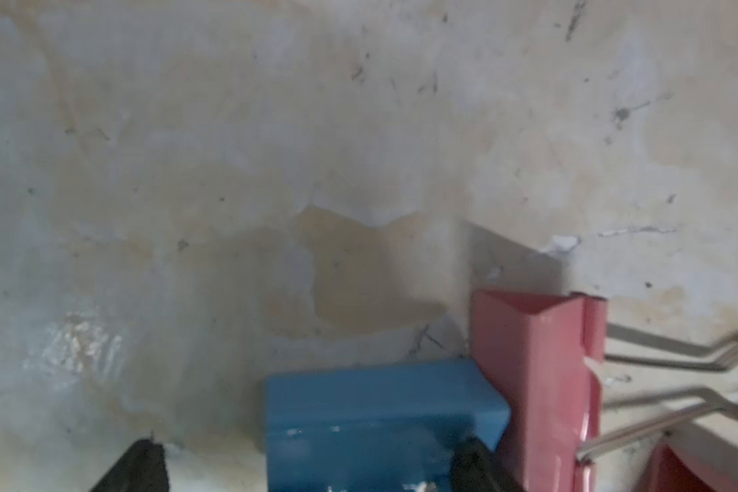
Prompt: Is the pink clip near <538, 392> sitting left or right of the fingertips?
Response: right

